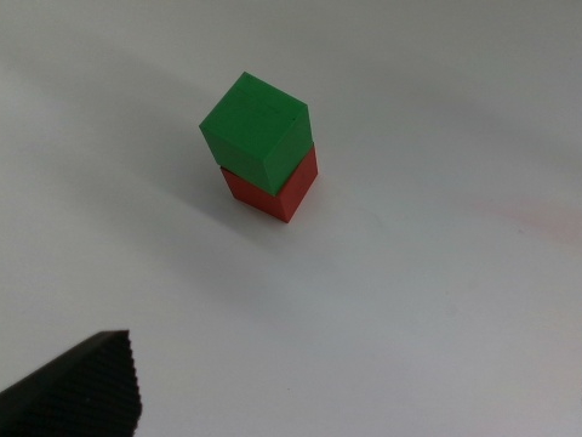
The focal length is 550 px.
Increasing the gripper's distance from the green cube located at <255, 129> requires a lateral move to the right.
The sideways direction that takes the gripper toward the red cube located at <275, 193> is left.
